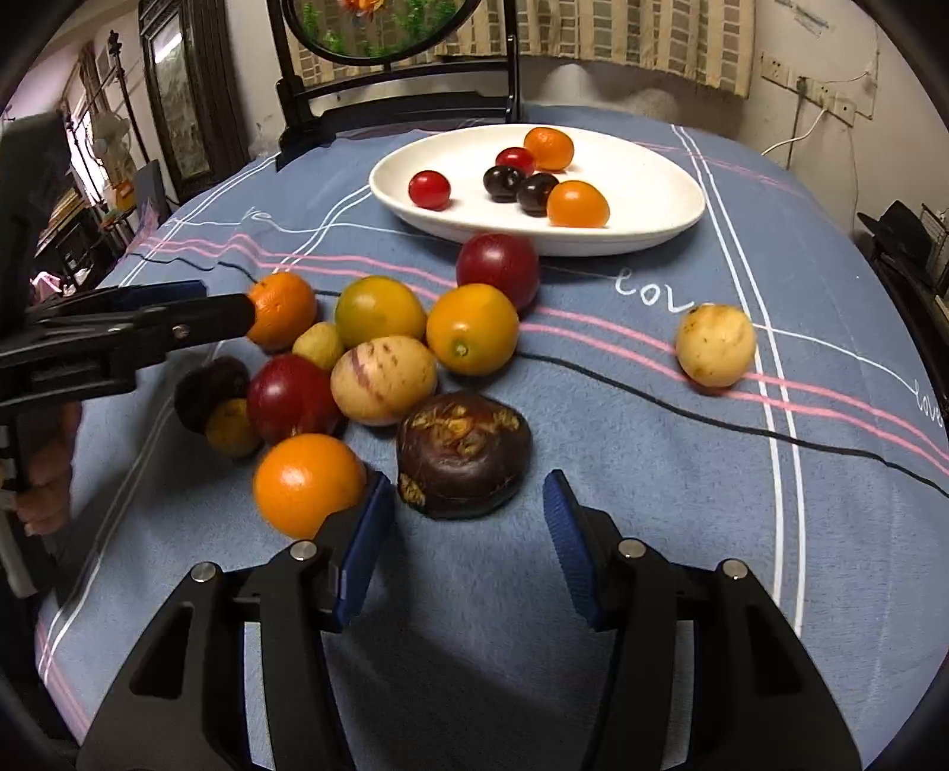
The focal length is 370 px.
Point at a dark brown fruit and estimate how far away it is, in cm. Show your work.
Location: (463, 454)
Opposite edges: (396, 455), (531, 455)
Span in the image = 531 - 396 = 135 px
True span ≈ 4.4 cm
Distance from the camera = focal length · true span / span in the image = 370 · 4.4 / 135 = 12.1 cm
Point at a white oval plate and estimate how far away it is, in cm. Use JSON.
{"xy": [641, 196], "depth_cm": 23.8}
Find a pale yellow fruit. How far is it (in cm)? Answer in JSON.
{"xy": [716, 346], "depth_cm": 12.3}
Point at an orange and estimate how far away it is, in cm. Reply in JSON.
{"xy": [309, 484], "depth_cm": 9.9}
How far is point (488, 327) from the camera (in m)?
0.13
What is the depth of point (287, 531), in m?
0.10
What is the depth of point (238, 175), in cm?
42.0
